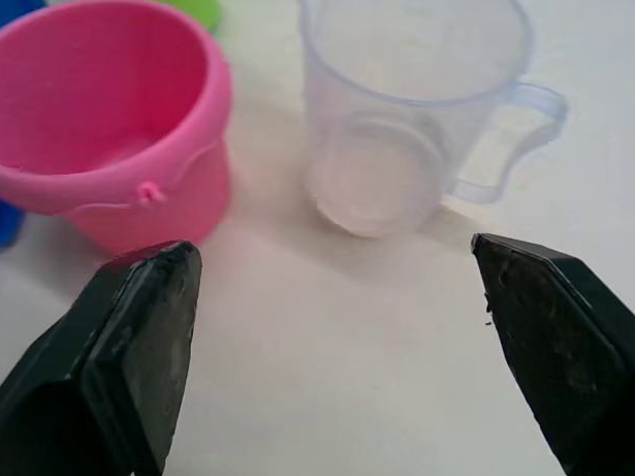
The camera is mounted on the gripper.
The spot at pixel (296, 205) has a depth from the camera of 239 mm.
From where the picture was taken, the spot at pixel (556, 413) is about 68 mm away.
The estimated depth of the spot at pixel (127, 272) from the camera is 69 mm.
